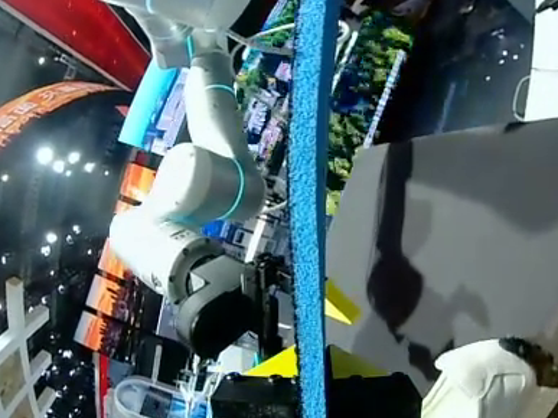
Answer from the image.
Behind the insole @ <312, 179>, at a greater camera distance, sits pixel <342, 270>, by 27 in.
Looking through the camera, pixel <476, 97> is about 59 in away.
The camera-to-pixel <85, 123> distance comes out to 160 in.
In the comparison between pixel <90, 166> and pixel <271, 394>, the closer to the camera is pixel <271, 394>.
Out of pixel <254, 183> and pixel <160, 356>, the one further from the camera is pixel <160, 356>.
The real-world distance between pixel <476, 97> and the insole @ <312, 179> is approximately 78 in.
